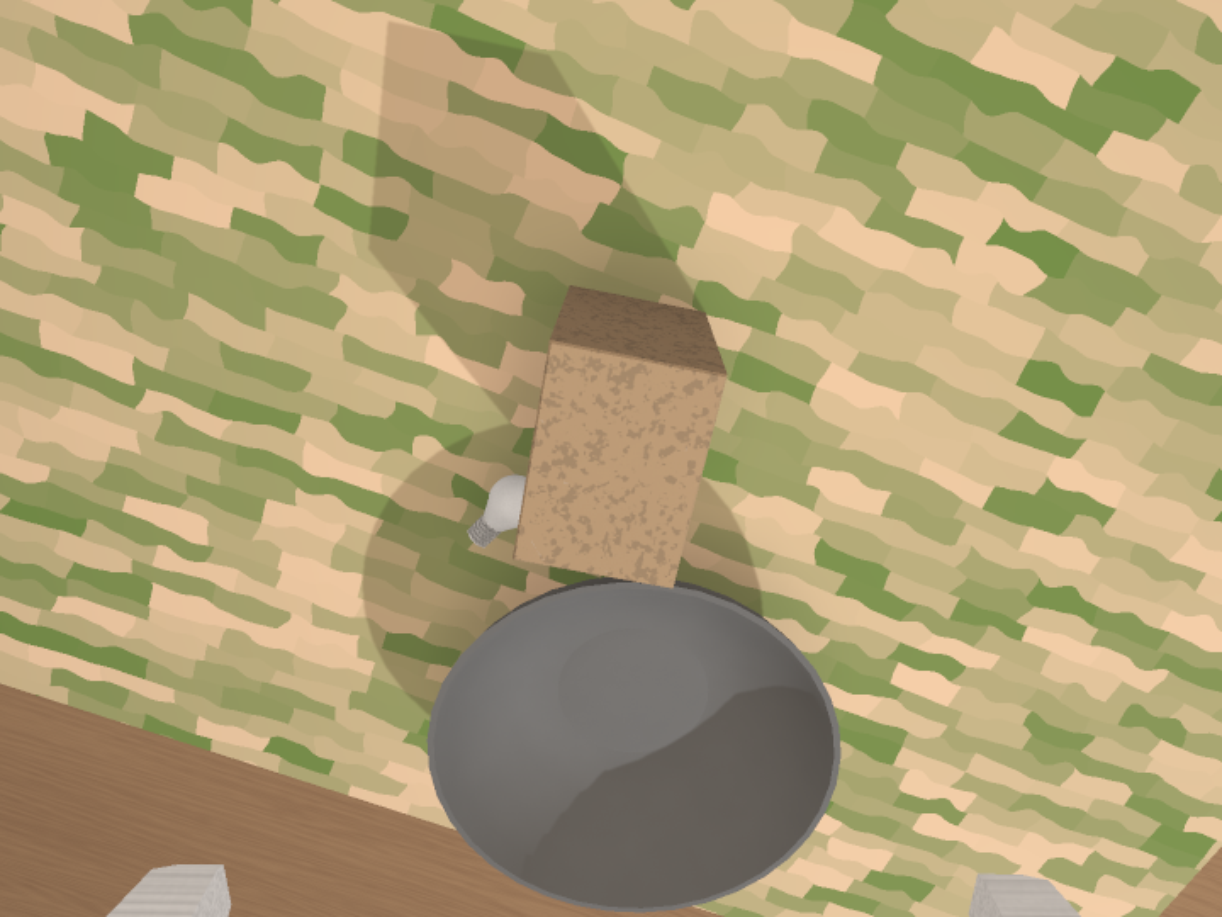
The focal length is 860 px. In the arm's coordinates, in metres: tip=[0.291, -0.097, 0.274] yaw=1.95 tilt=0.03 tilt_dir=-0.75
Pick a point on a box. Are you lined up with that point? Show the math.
Box: pixel (620, 437)
Where the gripper would land: (621, 397)
Gap right in the image ≈ -0.001 m
Gap up in the image ≈ -0.014 m
Image right, in the arm's axes = (cos(yaw), sin(yaw)) = (cos(1.95), sin(1.95)) = (-0.370, 0.929)
Image up, in the arm's axes = (-sin(yaw), cos(yaw)) = (-0.929, -0.370)
Move = gap right * image right + gap up * image up = -0.001 * (-0.370, 0.929) + (-0.014) * (-0.929, -0.370) = (0.013, 0.004) m
Goal = tip + move = (0.291, -0.097) + (0.013, 0.004) = (0.304, -0.093) m
Distance to move = sqrt(0.013^2 + 0.004^2) = 0.014 m
Lined up (within 0.02 m)? 0.014 < 0.02, so yes
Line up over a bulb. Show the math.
Bulb: pixel (499, 510)
Where the gripper would land: (621, 397)
Gap right in the image ≈ -0.053 m
Gap up in the image ≈ -0.077 m
Image right, in the arm's axes = (cos(yaw), sin(yaw)) = (cos(1.95), sin(1.95)) = (-0.370, 0.929)
Image up, in the arm's axes = (-sin(yaw), cos(yaw)) = (-0.929, -0.370)
Move = gap right * image right + gap up * image up = -0.053 * (-0.370, 0.929) + (-0.077) * (-0.929, -0.370) = (0.091, -0.021) m
Goal = tip + move = (0.291, -0.097) + (0.091, -0.021) = (0.382, -0.118) m
Distance to move = sqrt(0.091^2 + (-0.021)^2) = 0.093 m
Lined up already (within 0.02 m)? 0.093 >= 0.02, so no
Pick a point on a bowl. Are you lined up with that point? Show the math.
Bowl: pixel (633, 746)
Where the gripper would land: (621, 397)
Gap right in the image ≈ 0.010 m
Gap up in the image ≈ -0.220 m
Image right, in the arm's axes = (cos(yaw), sin(yaw)) = (cos(1.95), sin(1.95)) = (-0.370, 0.929)
Image up, in the arm's axes = (-sin(yaw), cos(yaw)) = (-0.929, -0.370)
Move = gap right * image right + gap up * image up = 0.010 * (-0.370, 0.929) + (-0.220) * (-0.929, -0.370) = (0.201, 0.091) m
Goal = tip + move = (0.291, -0.097) + (0.201, 0.091) = (0.492, -0.006) m
Distance to move = sqrt(0.201^2 + 0.091^2) = 0.221 m
Lined up (within 0.02 m)? 0.221 >= 0.02, so no
